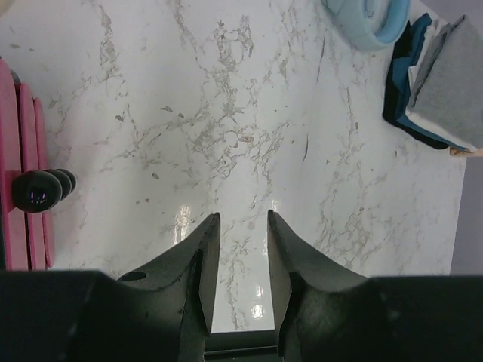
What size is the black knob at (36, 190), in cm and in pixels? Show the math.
Actual size ≈ 2.8 cm
Edge pixels: (36, 171), (36, 212)
Size in pixels = 212 - 171 = 41 px
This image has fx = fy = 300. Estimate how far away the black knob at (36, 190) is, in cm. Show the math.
Distance = focal length · actual size / size in pixels = 300 · 2.8 / 41 = 20.5 cm
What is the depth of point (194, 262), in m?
0.086
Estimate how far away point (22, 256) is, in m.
0.212
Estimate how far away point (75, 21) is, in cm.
34.5
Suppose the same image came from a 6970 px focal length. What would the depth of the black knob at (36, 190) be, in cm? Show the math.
Distance = focal length · actual size / size in pixels = 6970 · 2.8 / 41 = 476.0 cm
